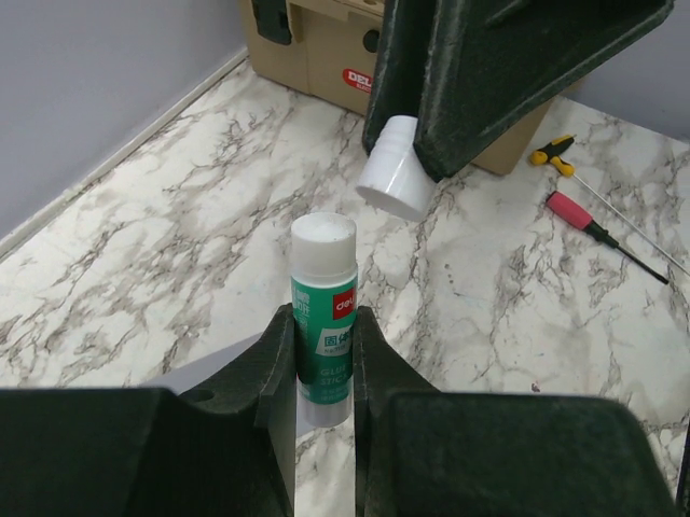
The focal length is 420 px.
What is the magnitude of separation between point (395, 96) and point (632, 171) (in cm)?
59.5

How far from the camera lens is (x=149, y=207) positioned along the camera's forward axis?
0.519 m

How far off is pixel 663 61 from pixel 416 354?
537 millimetres

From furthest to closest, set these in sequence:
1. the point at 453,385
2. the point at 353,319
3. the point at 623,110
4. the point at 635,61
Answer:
the point at 623,110, the point at 635,61, the point at 453,385, the point at 353,319

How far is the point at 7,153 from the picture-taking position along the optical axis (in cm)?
45.9

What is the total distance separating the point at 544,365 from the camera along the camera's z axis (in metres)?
0.431

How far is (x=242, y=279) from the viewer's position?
471mm

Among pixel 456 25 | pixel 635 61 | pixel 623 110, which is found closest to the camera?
pixel 456 25

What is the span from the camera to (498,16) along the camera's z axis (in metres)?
0.101

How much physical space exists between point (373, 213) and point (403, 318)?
0.141 metres

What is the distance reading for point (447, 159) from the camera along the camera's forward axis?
0.099m

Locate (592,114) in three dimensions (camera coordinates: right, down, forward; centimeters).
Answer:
(36.6, -22.4, 62.7)

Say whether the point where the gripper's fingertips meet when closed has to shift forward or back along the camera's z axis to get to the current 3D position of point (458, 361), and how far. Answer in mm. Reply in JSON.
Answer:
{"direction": "forward", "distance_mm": 282}

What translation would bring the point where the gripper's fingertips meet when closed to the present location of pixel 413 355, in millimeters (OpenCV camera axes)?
(73, 76, 283)

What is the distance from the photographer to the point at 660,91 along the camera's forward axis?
23.67 inches

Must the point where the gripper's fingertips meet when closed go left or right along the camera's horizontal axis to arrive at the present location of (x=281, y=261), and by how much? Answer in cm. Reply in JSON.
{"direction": "left", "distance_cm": 7.0}

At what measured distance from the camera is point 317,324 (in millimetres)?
121

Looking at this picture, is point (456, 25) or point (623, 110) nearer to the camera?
point (456, 25)

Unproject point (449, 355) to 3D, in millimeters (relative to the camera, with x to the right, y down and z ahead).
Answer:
(103, 95, 433)

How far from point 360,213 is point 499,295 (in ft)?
0.620

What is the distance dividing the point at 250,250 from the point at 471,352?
0.884 ft

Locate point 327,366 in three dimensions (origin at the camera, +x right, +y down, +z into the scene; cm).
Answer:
(-0.7, 3.1, 12.9)

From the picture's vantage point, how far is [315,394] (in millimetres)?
134

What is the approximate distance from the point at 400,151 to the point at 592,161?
1.928ft

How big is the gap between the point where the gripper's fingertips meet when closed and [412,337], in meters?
0.308

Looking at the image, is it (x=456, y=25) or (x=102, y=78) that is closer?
(x=456, y=25)

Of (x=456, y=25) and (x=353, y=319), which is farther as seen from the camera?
(x=353, y=319)
